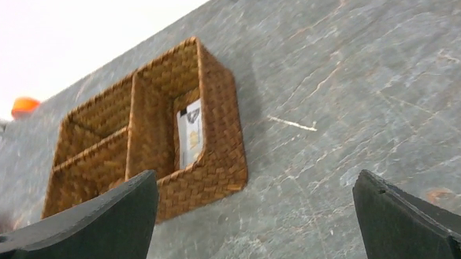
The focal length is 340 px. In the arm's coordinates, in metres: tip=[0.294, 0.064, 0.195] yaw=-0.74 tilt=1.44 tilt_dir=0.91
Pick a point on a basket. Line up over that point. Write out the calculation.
Basket: at (117, 141)
Where the gripper would land: (367, 253)
Offset right in the image: about -0.268 m
Offset up in the image: about 0.152 m
Image right, in the arm's axes = (cos(yaw), sin(yaw)) = (cos(-0.74), sin(-0.74)) = (0.738, -0.674)
Image up, in the arm's axes = (-sin(yaw), cos(yaw)) = (0.674, 0.738)
Move = offset right * image right + offset up * image up = -0.268 * (0.738, -0.674) + 0.152 * (0.674, 0.738) = (-0.095, 0.293) m
Goal = tip + move = (0.294, 0.064) + (-0.095, 0.293) = (0.199, 0.357) m
Distance to move = sqrt((-0.095)^2 + 0.293^2) = 0.308 m
Lined up to begin with (within 0.02 m)? 0.308 >= 0.02, so no
